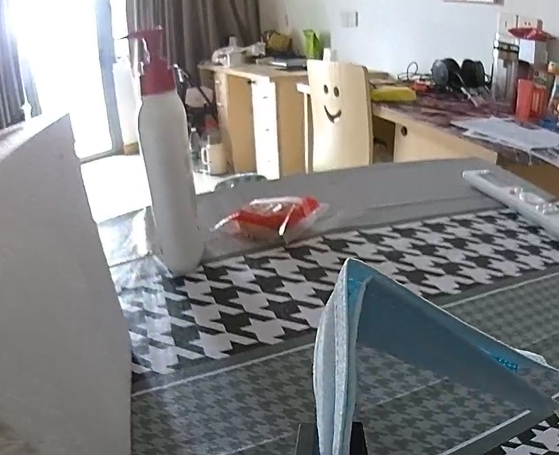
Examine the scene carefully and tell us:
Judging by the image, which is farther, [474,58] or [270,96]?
[270,96]

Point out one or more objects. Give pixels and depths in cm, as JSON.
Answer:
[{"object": "folded blue mask", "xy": [413, 331], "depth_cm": 12.4}]

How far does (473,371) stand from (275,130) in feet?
5.845

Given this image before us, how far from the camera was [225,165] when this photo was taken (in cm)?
281.4

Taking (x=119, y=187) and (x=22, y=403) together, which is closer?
(x=22, y=403)

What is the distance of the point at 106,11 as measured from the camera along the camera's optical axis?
3.130 meters

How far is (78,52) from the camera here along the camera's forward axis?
3.192 m

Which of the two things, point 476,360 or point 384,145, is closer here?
point 476,360

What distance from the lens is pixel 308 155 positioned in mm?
1543

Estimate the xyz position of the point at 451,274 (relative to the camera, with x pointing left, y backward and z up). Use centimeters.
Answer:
(-14.0, -31.7, -3.5)

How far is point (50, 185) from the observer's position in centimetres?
15.7

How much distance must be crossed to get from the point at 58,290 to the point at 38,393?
1.96 inches

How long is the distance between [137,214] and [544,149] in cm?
73.7

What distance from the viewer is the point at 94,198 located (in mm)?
2736

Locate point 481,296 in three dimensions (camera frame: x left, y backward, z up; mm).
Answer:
(-154, -288, -48)

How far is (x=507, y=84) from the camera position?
104.8 cm

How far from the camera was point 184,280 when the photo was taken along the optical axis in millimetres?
333

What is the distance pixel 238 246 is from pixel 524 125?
87.5cm
